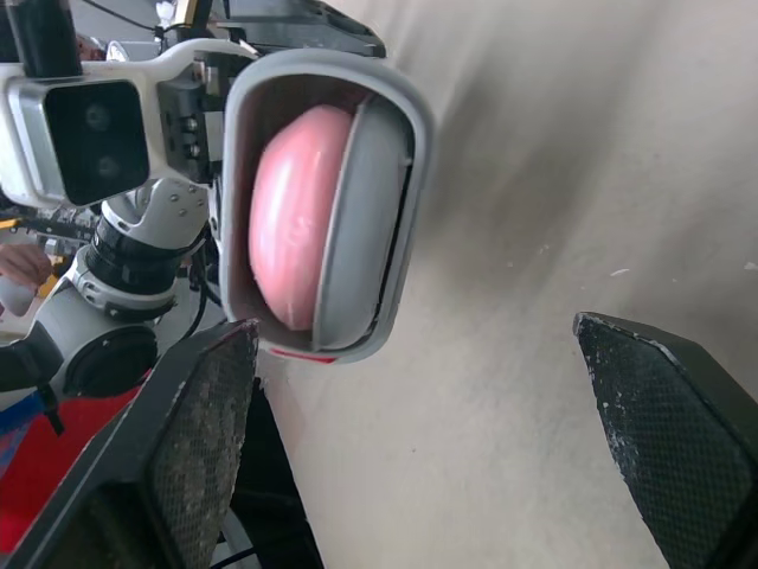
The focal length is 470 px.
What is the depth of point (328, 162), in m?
0.09
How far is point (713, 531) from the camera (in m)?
0.06
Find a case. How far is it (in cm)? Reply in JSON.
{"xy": [386, 177], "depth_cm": 8.9}
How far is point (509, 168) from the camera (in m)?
0.16
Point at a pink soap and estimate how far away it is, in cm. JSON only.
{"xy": [295, 219], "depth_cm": 8.9}
